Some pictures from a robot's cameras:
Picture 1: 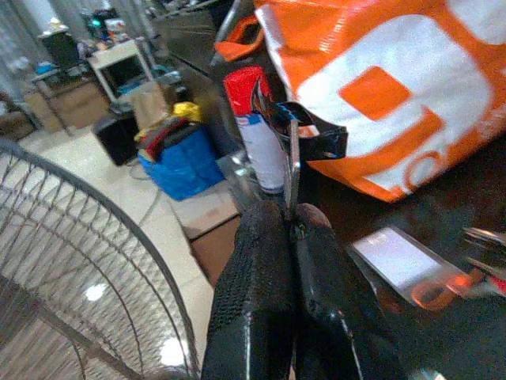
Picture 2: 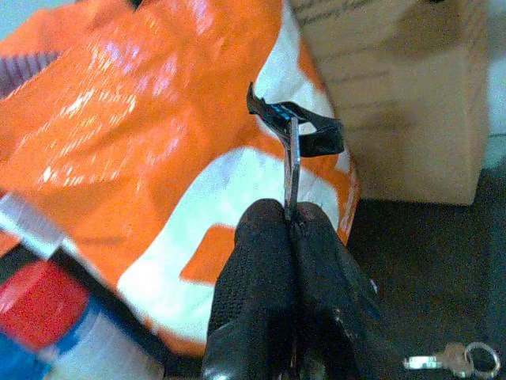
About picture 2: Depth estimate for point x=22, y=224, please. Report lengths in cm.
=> Its depth is about 20.2 cm.
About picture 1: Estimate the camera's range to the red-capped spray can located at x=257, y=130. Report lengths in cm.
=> 45.0 cm, roughly.
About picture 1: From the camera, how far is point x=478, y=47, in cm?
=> I'd say 34.5 cm.
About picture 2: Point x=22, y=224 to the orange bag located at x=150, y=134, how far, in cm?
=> roughly 9.9 cm
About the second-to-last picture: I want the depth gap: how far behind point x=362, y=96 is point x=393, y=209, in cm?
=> Looks like 9.1 cm.
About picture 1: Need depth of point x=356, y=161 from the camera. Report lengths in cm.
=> 37.8 cm, roughly.
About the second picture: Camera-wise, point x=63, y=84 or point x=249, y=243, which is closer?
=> The closer one is point x=249, y=243.
